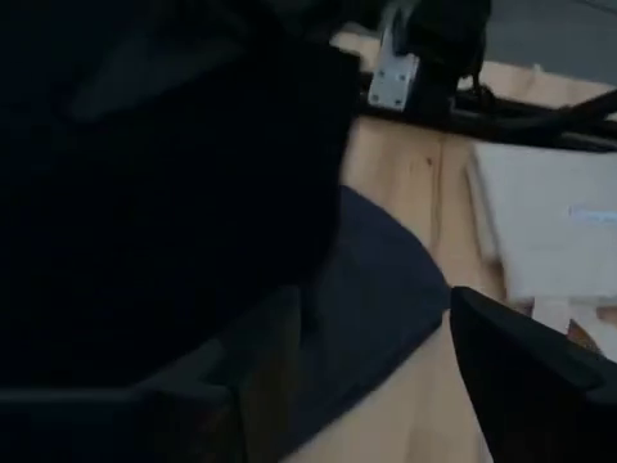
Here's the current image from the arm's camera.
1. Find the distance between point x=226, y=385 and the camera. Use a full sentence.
The camera sees point x=226, y=385 at a depth of 60 mm.
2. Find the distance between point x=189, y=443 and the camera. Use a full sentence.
The camera sees point x=189, y=443 at a depth of 46 mm.
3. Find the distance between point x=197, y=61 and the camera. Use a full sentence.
The camera sees point x=197, y=61 at a depth of 197 mm.
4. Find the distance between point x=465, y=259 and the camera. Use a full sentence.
The camera sees point x=465, y=259 at a depth of 437 mm.
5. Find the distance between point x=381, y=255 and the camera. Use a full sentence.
The camera sees point x=381, y=255 at a depth of 421 mm.
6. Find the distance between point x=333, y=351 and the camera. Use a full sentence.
The camera sees point x=333, y=351 at a depth of 367 mm.
